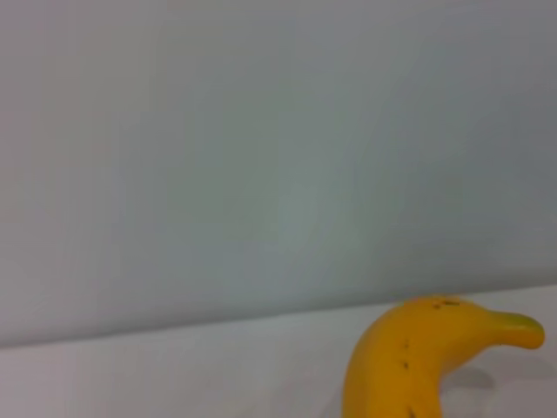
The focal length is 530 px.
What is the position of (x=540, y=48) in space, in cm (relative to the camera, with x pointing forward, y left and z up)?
(31.1, -15.6, 9.5)

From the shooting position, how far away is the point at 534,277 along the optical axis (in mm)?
416

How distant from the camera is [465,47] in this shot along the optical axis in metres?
0.304

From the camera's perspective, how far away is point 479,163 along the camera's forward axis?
1.148 feet

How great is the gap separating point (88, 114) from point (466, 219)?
258mm

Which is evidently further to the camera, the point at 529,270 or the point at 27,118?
the point at 529,270

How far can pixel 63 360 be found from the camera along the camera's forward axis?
0.335m

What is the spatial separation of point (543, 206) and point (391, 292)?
123 millimetres

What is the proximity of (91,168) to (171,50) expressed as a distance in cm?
8.6

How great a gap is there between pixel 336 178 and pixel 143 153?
121mm

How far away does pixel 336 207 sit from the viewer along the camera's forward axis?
353mm

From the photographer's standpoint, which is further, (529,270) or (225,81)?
(529,270)

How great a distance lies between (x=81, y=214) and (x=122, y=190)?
3.1 cm

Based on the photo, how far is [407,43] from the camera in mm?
298

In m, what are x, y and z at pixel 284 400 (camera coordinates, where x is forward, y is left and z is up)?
(0.306, -0.007, -0.108)

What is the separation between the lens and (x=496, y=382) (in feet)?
1.033

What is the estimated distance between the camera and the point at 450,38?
0.300m

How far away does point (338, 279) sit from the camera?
38.8 cm

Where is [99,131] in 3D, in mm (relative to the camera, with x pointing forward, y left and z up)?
(301, 98, 45)

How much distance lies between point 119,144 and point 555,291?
0.319 metres
